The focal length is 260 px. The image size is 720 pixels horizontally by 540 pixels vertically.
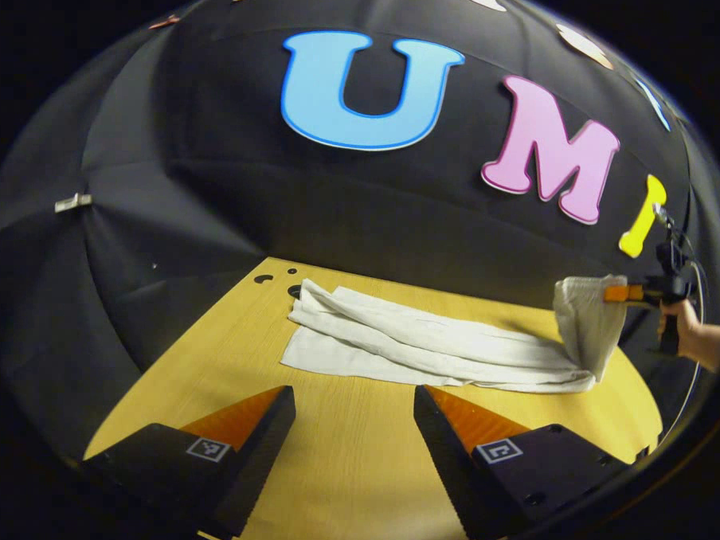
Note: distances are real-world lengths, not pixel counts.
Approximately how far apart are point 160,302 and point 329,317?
1.592ft

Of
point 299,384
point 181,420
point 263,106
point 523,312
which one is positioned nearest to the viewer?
point 181,420

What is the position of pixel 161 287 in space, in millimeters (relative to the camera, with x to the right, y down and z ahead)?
(-541, 51, 538)

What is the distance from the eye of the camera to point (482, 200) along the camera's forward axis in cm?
45.4

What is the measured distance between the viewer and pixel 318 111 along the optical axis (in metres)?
0.372

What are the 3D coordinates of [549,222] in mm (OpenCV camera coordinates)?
(426, -125, 451)

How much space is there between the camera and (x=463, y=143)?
39.0cm

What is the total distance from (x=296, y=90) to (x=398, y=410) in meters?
0.618

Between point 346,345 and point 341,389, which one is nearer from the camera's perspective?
point 341,389

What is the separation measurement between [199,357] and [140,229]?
431 millimetres

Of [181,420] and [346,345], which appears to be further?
[346,345]

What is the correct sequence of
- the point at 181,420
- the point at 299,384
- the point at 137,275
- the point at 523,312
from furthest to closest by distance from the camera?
the point at 523,312 → the point at 137,275 → the point at 299,384 → the point at 181,420

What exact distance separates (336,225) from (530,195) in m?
0.433

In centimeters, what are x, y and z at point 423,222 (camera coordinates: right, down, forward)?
(13.3, -11.3, 51.5)

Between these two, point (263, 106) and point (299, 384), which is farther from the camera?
point (263, 106)

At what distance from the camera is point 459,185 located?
0.444 meters

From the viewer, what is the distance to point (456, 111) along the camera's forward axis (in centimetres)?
35.6

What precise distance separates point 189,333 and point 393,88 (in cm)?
58.9

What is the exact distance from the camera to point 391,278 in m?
0.643

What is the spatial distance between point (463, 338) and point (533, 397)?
20.5 cm

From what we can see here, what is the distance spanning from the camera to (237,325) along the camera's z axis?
394 mm

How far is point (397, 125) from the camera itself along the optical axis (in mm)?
381

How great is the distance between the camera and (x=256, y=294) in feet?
1.636
